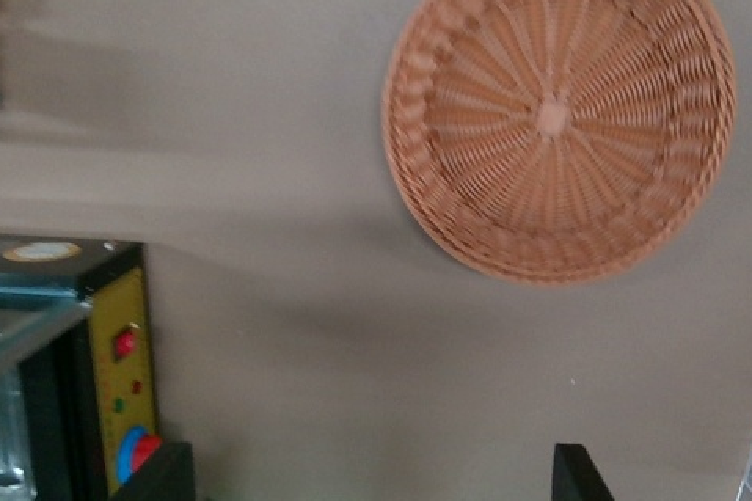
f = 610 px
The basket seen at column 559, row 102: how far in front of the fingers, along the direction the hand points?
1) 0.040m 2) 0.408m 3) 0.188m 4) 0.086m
2

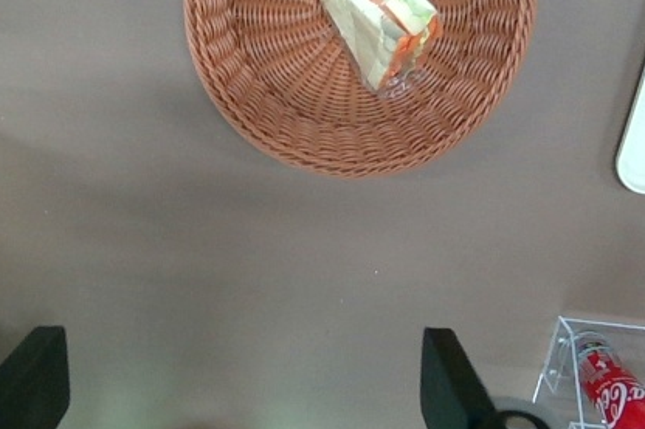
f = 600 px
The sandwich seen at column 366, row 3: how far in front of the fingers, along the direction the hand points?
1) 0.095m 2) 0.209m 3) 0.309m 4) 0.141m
3

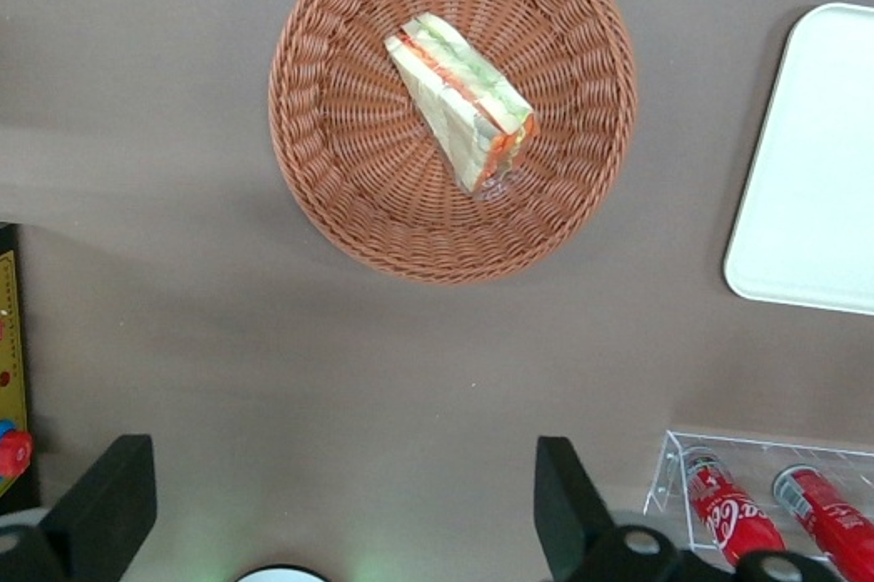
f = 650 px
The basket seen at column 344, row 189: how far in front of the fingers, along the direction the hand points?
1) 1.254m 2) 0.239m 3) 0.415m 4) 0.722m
3

